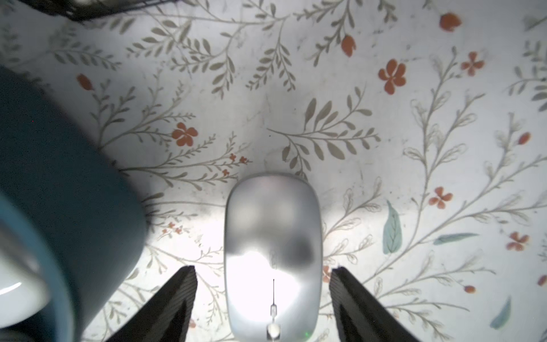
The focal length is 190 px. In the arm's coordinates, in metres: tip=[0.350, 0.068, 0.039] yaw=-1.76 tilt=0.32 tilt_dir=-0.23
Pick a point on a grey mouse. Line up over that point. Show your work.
Grey mouse: pixel (272, 228)
Spot straight below the gripper: (266, 262)
Offset right in the image ≈ 0.004 m
Offset up in the image ≈ 0.018 m
Image right, in the arm's axes = (cos(yaw), sin(yaw)) = (cos(-1.76), sin(-1.76)) = (-0.188, -0.982)
Image up, in the arm's axes = (-sin(yaw), cos(yaw)) = (0.982, -0.188)
Move = offset right × image right + offset up × image up = 0.004 × (-0.188, -0.982) + 0.018 × (0.982, -0.188) = (0.017, -0.007) m
Target = tip + move = (0.350, 0.068) + (0.017, -0.007) = (0.367, 0.061) m
Length of the move = √(0.017² + (-0.007)²) = 0.018 m
Lined up already (within 0.02 m)? 0.018 < 0.02, so yes
